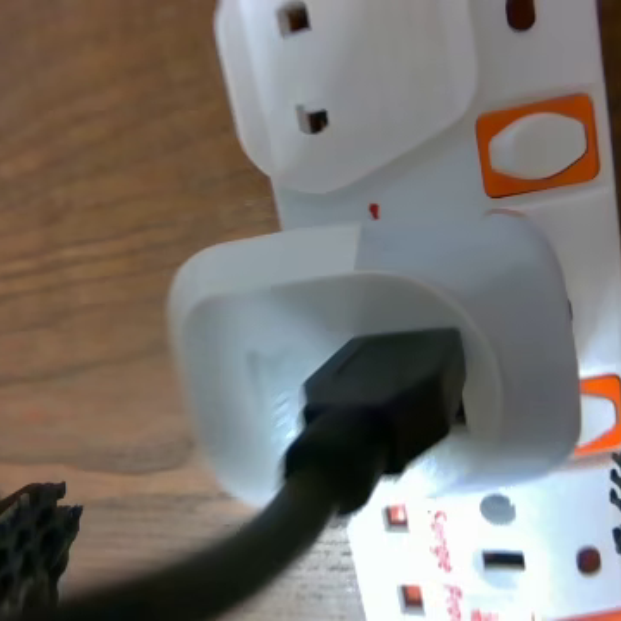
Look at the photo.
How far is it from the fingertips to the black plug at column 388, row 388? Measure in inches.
about 1.8 inches
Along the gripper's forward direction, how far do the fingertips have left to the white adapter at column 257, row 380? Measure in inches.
about 0.3 inches
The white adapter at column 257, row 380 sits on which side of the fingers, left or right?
left
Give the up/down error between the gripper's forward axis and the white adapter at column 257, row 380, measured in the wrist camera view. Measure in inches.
up: 0.8 inches
